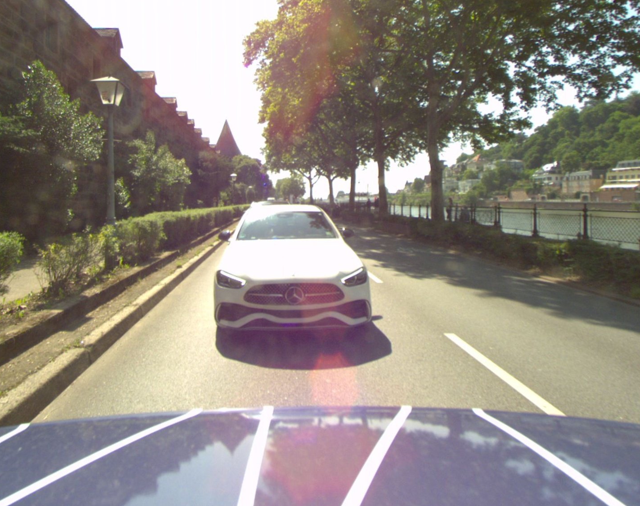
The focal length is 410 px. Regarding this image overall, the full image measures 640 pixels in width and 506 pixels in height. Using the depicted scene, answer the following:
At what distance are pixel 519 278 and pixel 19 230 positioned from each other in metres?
12.0

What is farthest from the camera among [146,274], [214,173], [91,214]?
[214,173]

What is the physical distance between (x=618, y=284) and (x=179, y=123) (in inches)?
1314

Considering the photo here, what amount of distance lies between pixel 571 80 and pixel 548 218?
27.1 feet

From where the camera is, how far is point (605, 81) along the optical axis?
18516 mm

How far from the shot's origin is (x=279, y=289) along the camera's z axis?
4312mm

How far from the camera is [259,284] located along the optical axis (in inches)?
170

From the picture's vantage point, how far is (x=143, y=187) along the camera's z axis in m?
17.7

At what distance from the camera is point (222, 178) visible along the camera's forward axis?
40.1 meters

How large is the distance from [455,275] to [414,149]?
35595 mm

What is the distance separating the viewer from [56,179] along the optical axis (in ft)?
34.6

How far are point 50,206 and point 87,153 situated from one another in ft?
6.34

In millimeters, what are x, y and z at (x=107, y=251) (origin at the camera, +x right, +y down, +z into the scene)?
(-3450, -23, 6209)

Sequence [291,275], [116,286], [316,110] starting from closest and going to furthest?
[291,275] → [116,286] → [316,110]

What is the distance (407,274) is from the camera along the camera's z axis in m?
9.63

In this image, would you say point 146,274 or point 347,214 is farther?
point 347,214

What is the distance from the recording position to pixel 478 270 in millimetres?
10671

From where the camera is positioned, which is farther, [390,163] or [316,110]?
[390,163]

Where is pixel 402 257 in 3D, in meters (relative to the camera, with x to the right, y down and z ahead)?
(2.30, 0.06, 12.45)

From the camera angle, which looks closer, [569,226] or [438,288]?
[438,288]

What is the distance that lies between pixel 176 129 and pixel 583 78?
2801cm

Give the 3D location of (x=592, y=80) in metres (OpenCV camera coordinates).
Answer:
(11.92, -7.75, 19.01)

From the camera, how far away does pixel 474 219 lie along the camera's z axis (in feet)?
70.6
